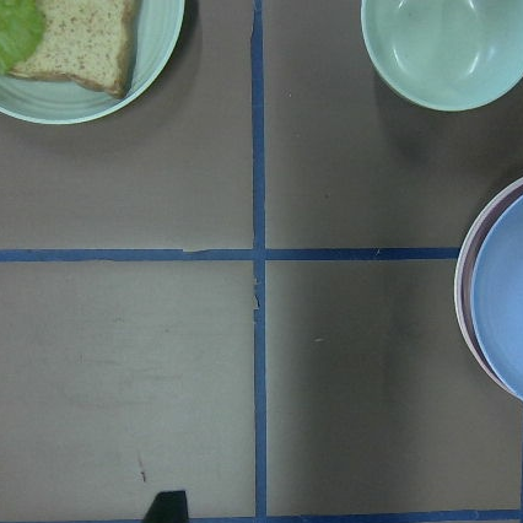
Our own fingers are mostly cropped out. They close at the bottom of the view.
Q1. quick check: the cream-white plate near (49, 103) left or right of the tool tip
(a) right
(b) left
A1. (b) left

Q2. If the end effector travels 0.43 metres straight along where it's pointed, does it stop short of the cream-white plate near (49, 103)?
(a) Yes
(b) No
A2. (b) No

